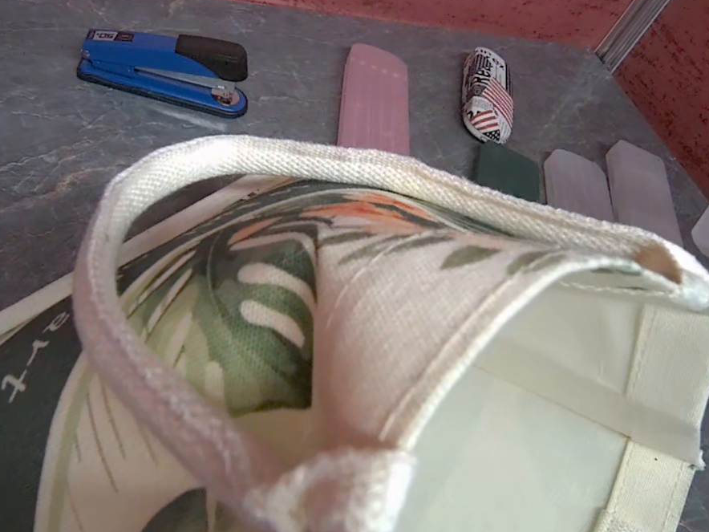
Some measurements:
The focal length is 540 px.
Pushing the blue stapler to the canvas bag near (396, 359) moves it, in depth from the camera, closer
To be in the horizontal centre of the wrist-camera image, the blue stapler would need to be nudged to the right.
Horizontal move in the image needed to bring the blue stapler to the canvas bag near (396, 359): right.
